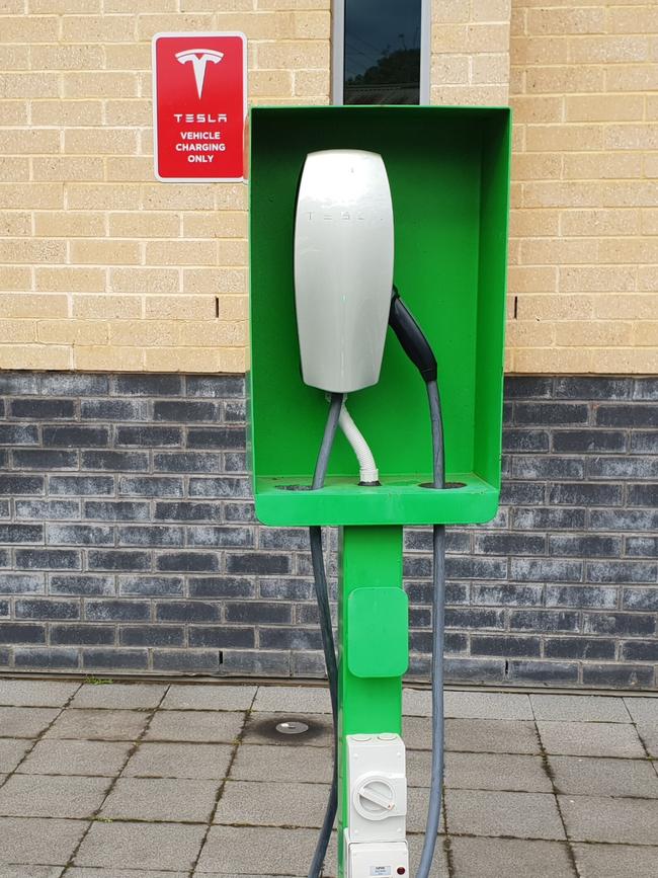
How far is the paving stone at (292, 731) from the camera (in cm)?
421.5
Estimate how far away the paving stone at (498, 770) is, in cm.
386.1
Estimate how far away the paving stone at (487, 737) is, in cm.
419.5
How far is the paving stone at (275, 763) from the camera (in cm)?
390.8
